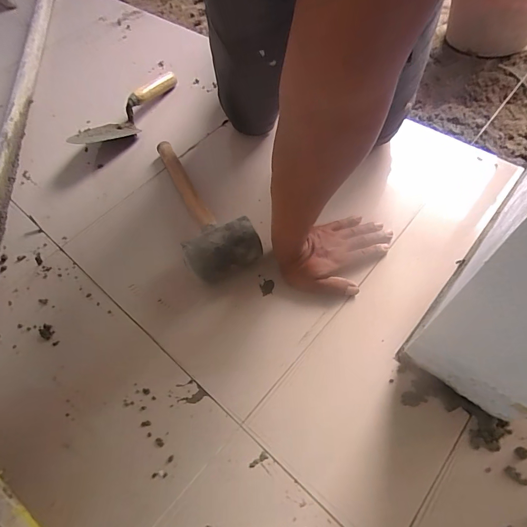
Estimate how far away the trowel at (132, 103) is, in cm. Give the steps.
Endpoints: (74, 145), (174, 74)
Physical span ≈ 24.6 cm
Apparent span = sqrt((174 - 74)^2 + (145 - 74)^2) = 123 px
Focal length ≈ 350 px
Distance = focal length * physical span / apparent span = 350 * 24.6 / 123 = 70.0 cm
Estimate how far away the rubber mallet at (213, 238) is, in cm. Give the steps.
Endpoints: (165, 141), (229, 274)
Physical span ≈ 23.7 cm
Apparent span = sqrt((229 - 165)^2 + (274 - 141)^2) = 148 px
Distance = focal length * physical span / apparent span = 350 * 23.7 / 148 = 56.0 cm
